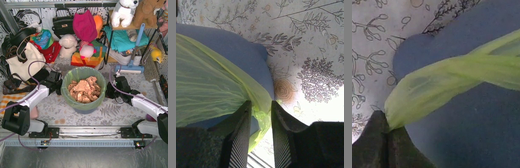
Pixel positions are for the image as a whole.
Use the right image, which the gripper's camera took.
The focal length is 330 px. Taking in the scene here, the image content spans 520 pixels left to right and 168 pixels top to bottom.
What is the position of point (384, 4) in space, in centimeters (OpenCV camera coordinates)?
(-3.0, -4.7, 19.3)

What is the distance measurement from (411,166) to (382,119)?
4.9 cm

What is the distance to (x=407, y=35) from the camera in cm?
21.1

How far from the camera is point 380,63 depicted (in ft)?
0.69

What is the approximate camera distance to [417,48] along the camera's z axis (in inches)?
7.84

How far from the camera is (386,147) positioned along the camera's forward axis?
0.10 meters

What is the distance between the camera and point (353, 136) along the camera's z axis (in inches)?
8.80

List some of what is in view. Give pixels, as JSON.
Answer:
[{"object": "bag", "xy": [476, 77]}, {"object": "bin", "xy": [518, 133]}]

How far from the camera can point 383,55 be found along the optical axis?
0.21 m

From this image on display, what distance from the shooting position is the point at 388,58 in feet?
0.69

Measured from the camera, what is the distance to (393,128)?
123 millimetres

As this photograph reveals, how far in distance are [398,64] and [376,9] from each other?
0.04 metres

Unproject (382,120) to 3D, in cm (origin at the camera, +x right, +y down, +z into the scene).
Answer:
(-2.2, 1.5, 13.4)
